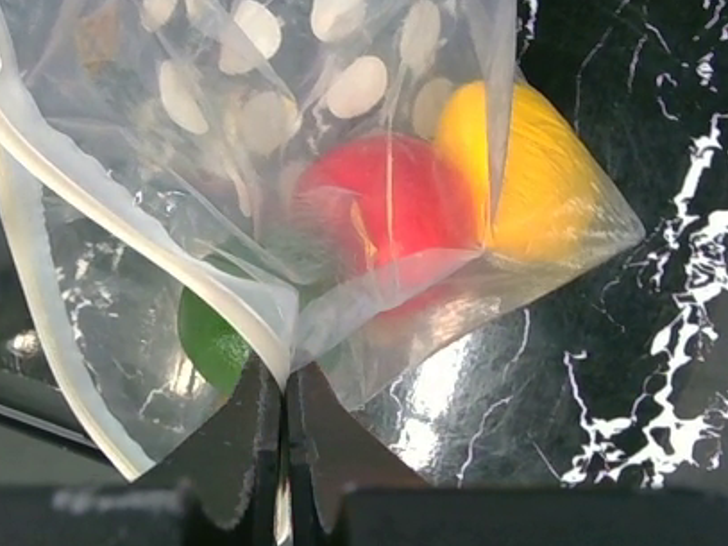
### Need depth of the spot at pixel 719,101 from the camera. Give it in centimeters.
35.0 centimeters

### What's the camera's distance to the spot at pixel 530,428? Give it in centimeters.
40.1 centimeters

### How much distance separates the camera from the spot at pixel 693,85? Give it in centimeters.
35.1 centimeters

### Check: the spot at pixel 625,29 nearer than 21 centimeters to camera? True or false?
false

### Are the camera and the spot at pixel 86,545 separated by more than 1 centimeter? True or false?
true

